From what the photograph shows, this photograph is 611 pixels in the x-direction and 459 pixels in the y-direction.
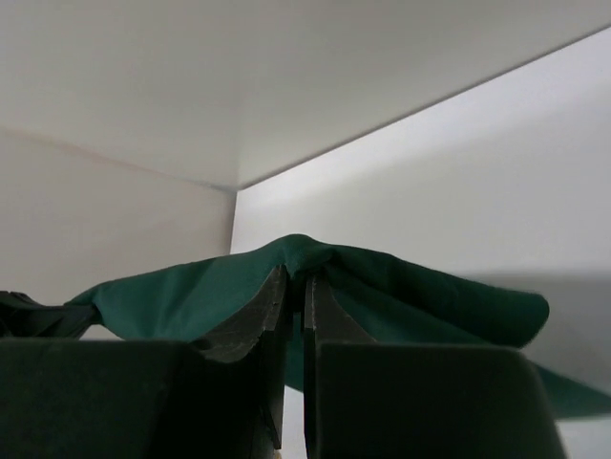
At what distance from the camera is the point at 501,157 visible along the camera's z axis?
0.467 m

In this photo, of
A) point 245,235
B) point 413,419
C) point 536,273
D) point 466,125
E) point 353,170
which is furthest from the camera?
point 245,235

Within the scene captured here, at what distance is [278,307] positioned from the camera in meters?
0.099

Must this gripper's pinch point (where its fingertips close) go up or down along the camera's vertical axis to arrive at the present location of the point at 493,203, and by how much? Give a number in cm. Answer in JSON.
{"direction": "up", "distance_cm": 4.8}

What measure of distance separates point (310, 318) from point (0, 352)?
0.214 feet

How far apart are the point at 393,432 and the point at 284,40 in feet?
1.577

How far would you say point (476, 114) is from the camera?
507 mm

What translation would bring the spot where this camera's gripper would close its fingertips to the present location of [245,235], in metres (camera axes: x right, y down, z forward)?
(-0.156, 0.002, 0.740)

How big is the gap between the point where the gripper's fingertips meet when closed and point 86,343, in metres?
0.116

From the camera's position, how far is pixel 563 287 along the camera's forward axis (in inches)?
15.12

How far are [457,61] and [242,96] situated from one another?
0.986ft

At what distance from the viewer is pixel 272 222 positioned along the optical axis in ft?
2.670

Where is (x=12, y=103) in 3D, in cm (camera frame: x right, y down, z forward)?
(-47.7, -19.5, 58.7)

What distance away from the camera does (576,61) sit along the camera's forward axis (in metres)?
0.429

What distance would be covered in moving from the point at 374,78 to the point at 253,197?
1.544ft

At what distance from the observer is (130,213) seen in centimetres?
81.2

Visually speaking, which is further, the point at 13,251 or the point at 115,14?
the point at 13,251

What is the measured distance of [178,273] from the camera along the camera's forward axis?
10.82 inches

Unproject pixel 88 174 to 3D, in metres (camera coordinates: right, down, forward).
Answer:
(-0.466, -0.108, 0.767)

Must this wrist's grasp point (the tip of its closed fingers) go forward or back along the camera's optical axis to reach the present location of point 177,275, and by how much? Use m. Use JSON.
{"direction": "forward", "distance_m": 0.126}

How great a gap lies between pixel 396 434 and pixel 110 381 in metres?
0.024

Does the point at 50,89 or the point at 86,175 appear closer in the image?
the point at 50,89

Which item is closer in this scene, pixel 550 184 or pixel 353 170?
pixel 550 184

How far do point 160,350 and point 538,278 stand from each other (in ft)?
1.485

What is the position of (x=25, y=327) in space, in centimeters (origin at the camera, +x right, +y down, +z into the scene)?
(-32.7, 11.4, 41.9)

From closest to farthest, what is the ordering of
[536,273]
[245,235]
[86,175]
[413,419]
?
1. [413,419]
2. [536,273]
3. [86,175]
4. [245,235]

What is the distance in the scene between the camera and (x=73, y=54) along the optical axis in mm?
472
